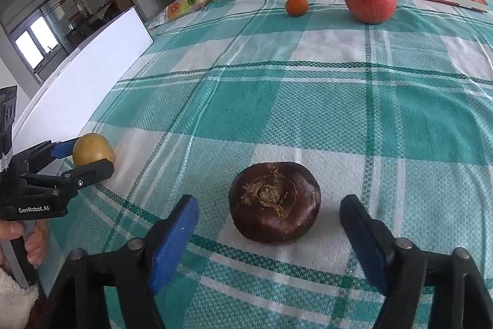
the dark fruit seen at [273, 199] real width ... 4.5 centimeters
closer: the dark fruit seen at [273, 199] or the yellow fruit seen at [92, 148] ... the dark fruit
